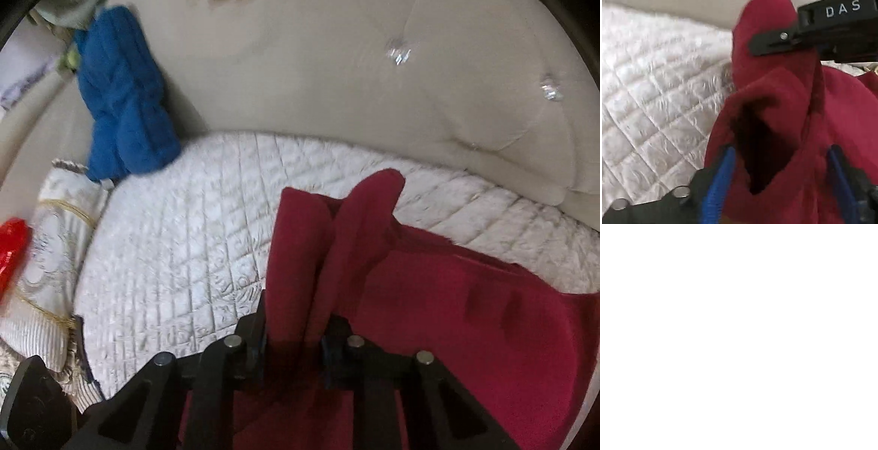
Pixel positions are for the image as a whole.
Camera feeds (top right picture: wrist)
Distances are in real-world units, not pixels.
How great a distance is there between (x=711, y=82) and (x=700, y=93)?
0.088 ft

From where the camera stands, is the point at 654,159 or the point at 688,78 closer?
the point at 654,159

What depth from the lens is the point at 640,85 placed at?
0.232m

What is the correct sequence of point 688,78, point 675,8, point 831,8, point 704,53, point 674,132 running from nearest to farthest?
point 831,8, point 674,132, point 688,78, point 704,53, point 675,8

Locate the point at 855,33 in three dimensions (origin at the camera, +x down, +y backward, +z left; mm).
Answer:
(-35, -84, -51)

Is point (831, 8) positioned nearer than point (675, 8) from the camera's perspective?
Yes

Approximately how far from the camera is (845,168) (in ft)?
0.288

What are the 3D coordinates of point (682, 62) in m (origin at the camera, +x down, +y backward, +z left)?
(-0.063, -0.279, 0.077)

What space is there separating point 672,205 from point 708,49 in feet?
0.908

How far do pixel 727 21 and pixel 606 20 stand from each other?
21.6cm

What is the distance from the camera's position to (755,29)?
0.152m

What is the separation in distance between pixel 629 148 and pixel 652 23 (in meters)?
0.227

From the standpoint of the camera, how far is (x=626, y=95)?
0.713 ft

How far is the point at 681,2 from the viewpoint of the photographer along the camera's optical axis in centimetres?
33.4

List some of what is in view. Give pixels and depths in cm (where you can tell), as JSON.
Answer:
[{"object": "small dark red garment", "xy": [817, 139]}, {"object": "white quilted seat cushion", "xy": [603, 85], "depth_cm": 21.2}]

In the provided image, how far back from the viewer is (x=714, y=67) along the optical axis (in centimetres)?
29.6

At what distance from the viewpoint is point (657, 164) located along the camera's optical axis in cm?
18.2

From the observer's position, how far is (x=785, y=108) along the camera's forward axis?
0.126m
